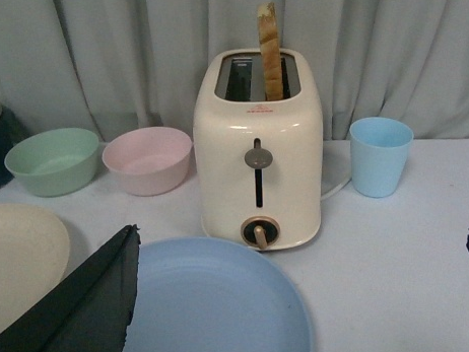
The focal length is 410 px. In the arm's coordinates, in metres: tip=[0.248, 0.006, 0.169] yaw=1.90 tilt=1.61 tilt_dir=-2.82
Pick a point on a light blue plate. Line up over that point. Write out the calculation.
Light blue plate: at (219, 311)
Going straight down, the gripper lands: below the picture
Offset right in the picture ≈ -0.047 m
Offset up in the picture ≈ 0.174 m
Picture right, in the arm's axes = (cos(yaw), sin(yaw)) = (cos(1.90), sin(1.90)) = (-0.323, 0.946)
Picture up, in the arm's axes = (-sin(yaw), cos(yaw)) = (-0.946, -0.323)
Move = offset right · picture right + offset up · picture up = -0.047 · (-0.323, 0.946) + 0.174 · (-0.946, -0.323) = (-0.149, -0.101) m
New position = tip + move = (0.248, 0.006) + (-0.149, -0.101) = (0.099, -0.095) m
Distance to move = √((-0.149)² + (-0.101)²) = 0.180 m
Lined up already (within 0.02 m)? 0.180 ≥ 0.02, so no
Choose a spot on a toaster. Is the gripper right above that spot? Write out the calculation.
Toaster: at (258, 147)
Going straight down, the gripper lands: below the picture
Offset right in the picture ≈ -0.008 m
Offset up in the picture ≈ 0.234 m
Picture right, in the arm's axes = (cos(yaw), sin(yaw)) = (cos(1.90), sin(1.90)) = (-0.323, 0.946)
Picture up, in the arm's axes = (-sin(yaw), cos(yaw)) = (-0.946, -0.323)
Move = offset right · picture right + offset up · picture up = -0.008 · (-0.323, 0.946) + 0.234 · (-0.946, -0.323) = (-0.219, -0.083) m
New position = tip + move = (0.248, 0.006) + (-0.219, -0.083) = (0.029, -0.077) m
Distance to move = √((-0.219)² + (-0.083)²) = 0.234 m
Lined up (within 0.02 m)? 0.234 ≥ 0.02, so no
